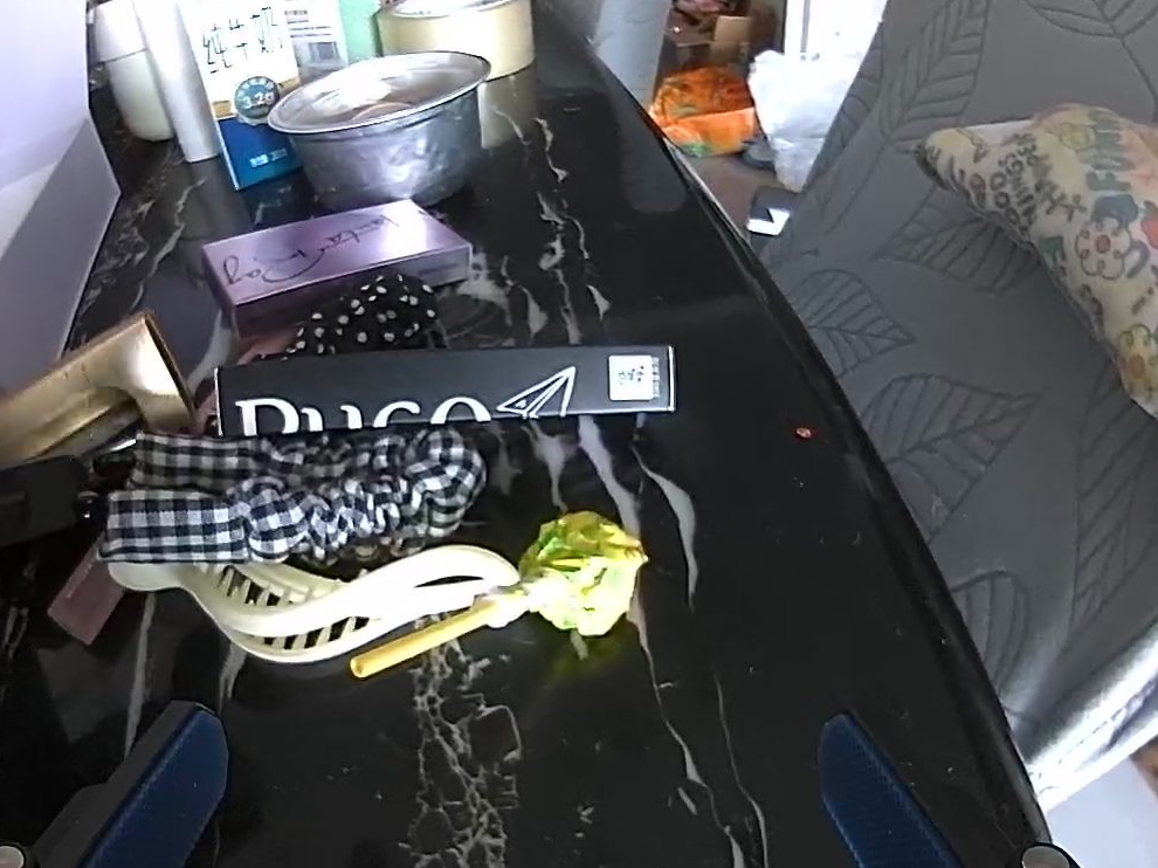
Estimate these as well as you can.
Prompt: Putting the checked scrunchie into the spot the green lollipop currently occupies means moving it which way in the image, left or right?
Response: right

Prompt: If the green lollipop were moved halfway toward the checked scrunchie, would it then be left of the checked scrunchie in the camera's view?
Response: no

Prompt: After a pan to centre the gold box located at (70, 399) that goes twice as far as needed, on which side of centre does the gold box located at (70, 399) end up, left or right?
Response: right

